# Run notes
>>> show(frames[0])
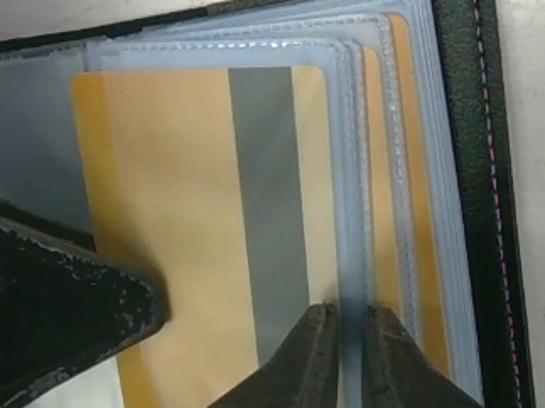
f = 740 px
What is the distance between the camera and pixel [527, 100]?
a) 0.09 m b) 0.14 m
b) 0.14 m

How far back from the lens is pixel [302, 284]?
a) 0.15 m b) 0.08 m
a) 0.15 m

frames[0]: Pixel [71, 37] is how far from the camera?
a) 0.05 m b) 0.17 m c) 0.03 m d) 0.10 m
b) 0.17 m

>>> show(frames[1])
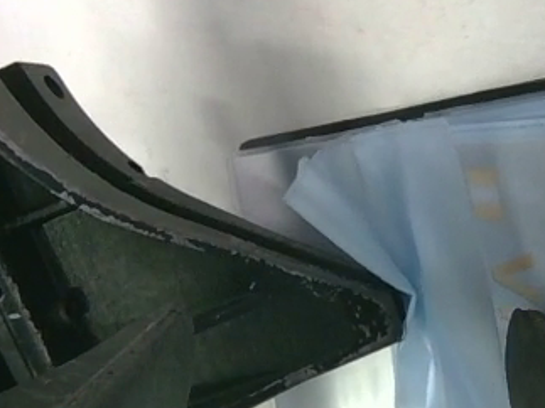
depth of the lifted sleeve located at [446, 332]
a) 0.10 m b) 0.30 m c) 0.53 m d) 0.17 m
d) 0.17 m

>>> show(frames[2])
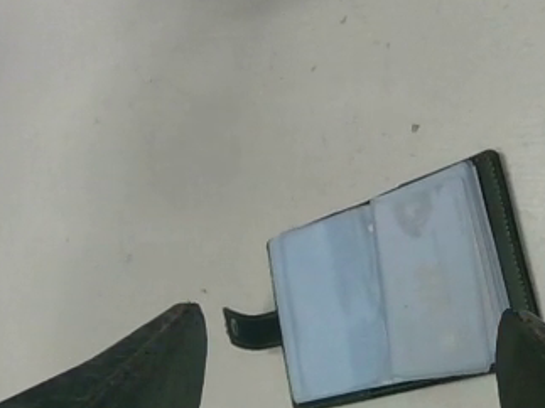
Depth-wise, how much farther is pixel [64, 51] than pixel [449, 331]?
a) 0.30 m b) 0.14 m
a) 0.30 m

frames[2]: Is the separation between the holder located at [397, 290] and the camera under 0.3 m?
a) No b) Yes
a) No

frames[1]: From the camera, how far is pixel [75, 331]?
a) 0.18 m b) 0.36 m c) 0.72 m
a) 0.18 m

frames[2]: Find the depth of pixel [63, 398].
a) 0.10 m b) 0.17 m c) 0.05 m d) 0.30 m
a) 0.10 m

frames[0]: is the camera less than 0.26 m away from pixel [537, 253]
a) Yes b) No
a) Yes

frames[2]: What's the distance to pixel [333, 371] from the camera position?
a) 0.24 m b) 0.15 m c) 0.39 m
c) 0.39 m

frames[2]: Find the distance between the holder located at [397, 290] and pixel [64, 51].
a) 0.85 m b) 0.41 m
b) 0.41 m

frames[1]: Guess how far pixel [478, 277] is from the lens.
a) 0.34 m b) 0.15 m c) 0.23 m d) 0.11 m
b) 0.15 m

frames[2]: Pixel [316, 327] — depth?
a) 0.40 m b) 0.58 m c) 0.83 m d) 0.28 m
a) 0.40 m

